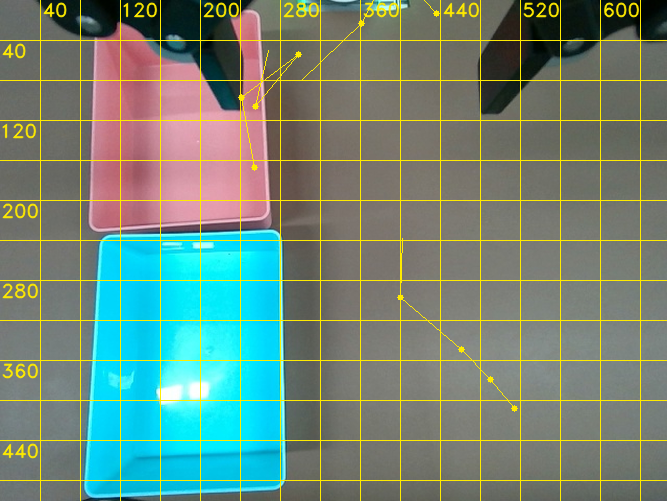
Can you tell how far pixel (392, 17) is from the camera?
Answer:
approx. 0.694 metres
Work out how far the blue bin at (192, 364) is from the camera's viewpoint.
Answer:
approx. 0.598 metres
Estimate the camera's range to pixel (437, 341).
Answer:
approx. 0.611 metres
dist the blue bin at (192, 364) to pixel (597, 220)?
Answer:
approx. 0.675 metres
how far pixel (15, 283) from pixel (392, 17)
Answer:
approx. 0.748 metres
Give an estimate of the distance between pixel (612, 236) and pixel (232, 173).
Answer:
approx. 0.617 metres
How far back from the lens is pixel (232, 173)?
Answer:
approx. 0.644 metres
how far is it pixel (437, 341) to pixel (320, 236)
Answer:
approx. 0.240 metres
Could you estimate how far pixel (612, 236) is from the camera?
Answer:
approx. 0.643 metres
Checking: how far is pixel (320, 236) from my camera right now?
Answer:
approx. 0.632 metres
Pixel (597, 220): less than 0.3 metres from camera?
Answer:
no
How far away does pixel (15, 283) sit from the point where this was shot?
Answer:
approx. 0.609 metres
